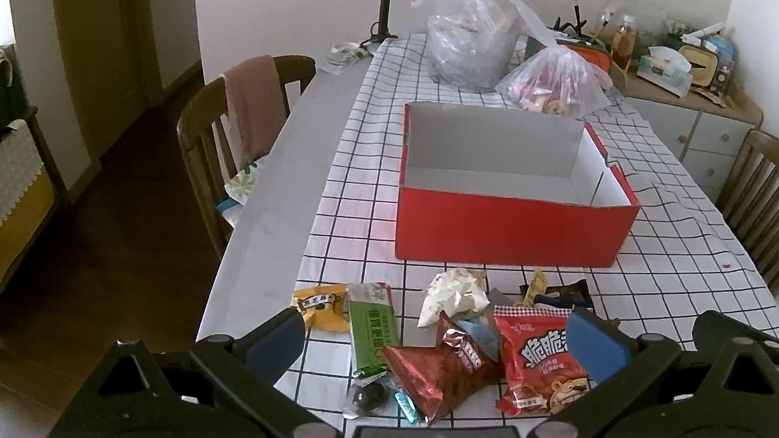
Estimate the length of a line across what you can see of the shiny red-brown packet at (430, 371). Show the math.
Real size: about 7.4 cm
Endpoints: (403, 389), (474, 342)
Apparent size = sqrt((474 - 403)^2 + (389 - 342)^2) = 85 px
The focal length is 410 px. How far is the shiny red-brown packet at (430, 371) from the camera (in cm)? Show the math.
Distance = focal length * real size / apparent size = 410 * 7.4 / 85 = 35.7 cm
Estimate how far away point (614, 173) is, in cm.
50.6
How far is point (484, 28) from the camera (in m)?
0.855
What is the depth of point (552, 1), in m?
1.150
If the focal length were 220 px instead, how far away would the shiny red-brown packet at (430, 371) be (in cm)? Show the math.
Distance = focal length * real size / apparent size = 220 * 7.4 / 85 = 19.2 cm
